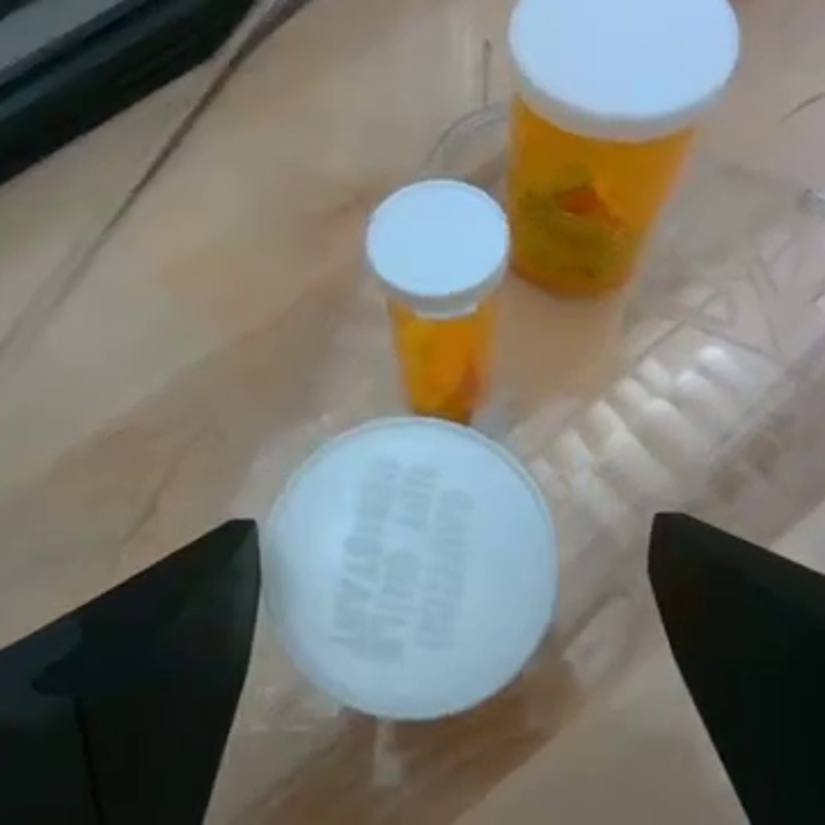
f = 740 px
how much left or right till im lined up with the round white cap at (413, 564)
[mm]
Left by 5 mm.
